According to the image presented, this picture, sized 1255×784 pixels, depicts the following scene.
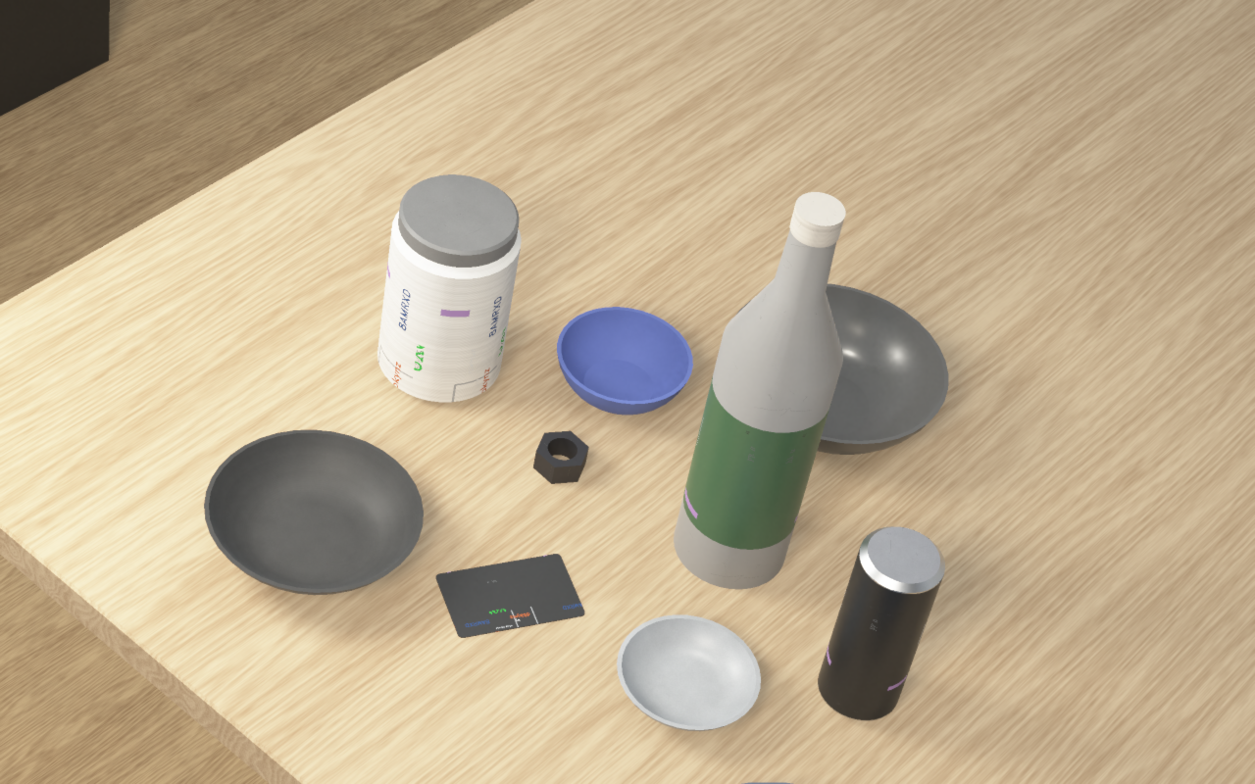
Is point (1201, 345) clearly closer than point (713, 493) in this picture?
No

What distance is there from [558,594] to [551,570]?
0.020m

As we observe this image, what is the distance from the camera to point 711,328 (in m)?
1.872

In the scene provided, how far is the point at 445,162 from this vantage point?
1.958m

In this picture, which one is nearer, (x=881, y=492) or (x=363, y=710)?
(x=363, y=710)

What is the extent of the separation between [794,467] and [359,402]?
0.324m

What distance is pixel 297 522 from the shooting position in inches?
66.05

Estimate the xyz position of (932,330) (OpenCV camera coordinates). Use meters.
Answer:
(0.225, -0.045, 1.907)

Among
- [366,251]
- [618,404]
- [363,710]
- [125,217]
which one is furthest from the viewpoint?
[125,217]

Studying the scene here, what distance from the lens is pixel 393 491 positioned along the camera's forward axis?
1.688m

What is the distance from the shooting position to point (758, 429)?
1.594 meters

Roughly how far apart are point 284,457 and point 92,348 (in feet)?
0.566

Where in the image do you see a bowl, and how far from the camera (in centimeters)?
(624, 360), 183.0 centimeters

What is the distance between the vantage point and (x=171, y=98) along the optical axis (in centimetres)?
331.6

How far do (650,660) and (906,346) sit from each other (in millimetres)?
344

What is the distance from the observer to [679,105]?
2.049m

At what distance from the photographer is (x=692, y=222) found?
6.403 ft

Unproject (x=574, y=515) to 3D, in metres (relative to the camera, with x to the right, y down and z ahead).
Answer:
(-0.036, 0.083, 1.724)
